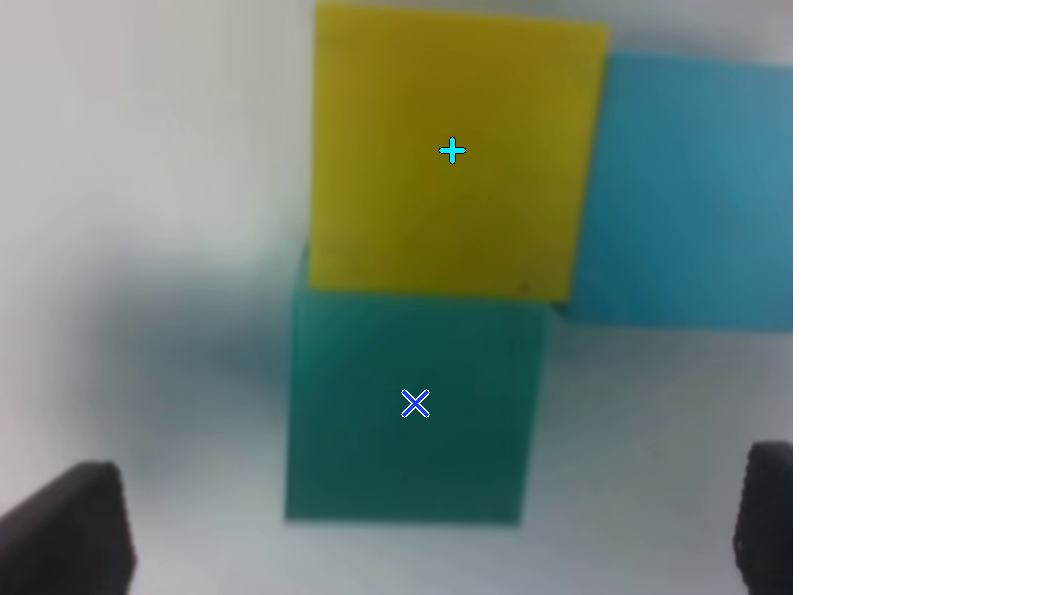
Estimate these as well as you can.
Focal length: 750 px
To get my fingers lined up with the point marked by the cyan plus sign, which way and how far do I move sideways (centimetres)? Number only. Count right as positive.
0.6
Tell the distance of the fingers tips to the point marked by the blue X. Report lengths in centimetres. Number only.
1.3
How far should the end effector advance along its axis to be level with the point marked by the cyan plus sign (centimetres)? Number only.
1.2
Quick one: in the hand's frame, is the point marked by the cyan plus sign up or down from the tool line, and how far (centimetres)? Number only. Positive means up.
5.1
